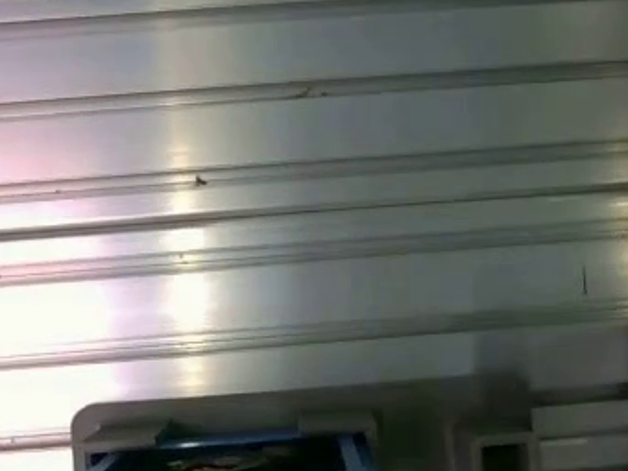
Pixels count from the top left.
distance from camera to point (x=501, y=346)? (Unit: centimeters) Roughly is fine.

about 36 cm

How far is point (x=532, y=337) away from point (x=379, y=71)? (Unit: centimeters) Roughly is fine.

about 15 cm

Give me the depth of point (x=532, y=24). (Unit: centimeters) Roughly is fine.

about 37 cm

